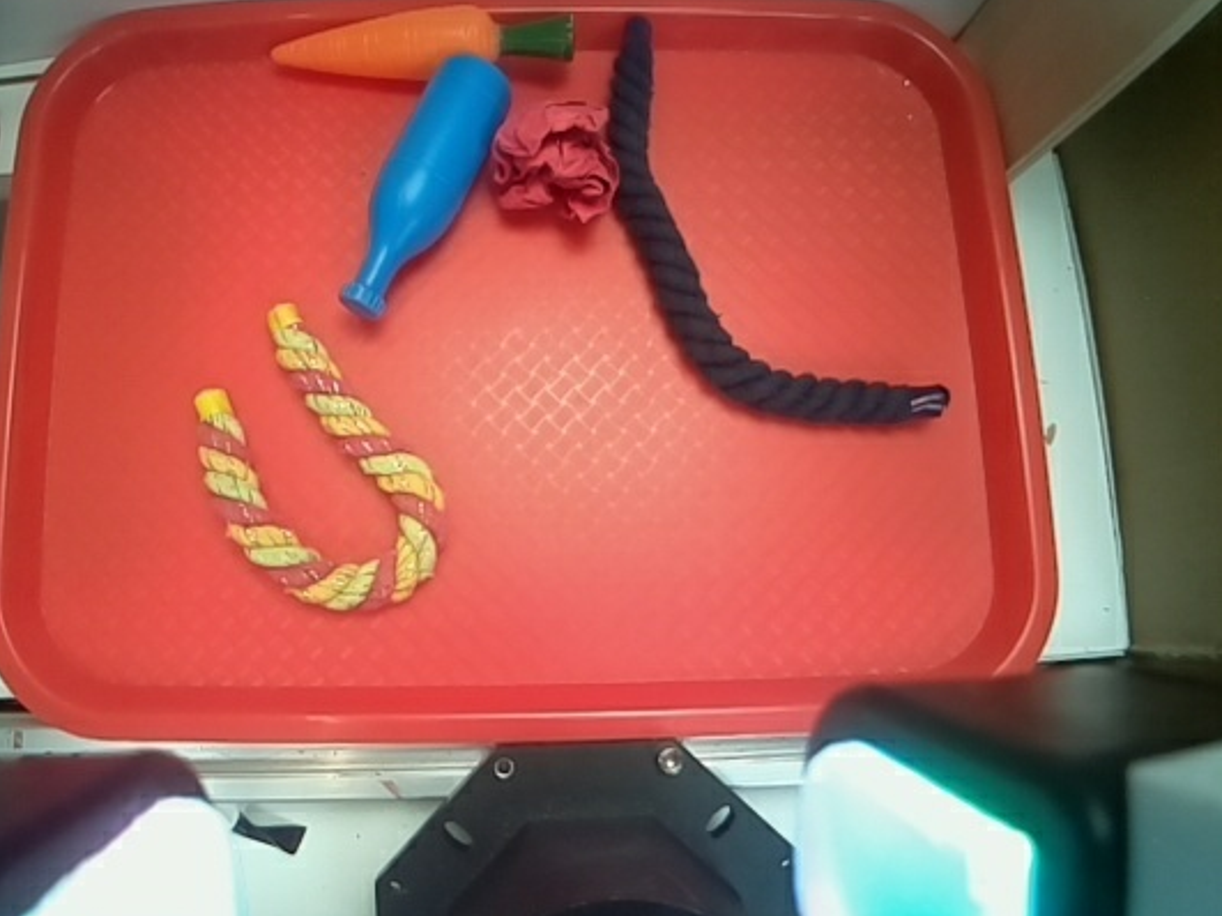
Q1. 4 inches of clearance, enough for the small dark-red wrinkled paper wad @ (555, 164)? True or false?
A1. true

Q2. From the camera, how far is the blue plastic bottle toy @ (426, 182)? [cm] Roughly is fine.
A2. 28

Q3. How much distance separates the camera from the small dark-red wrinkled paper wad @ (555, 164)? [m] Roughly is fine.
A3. 0.28

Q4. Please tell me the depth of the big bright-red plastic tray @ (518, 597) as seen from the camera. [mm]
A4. 283

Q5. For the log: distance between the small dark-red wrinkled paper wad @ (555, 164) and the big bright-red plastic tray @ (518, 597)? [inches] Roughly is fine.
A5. 6

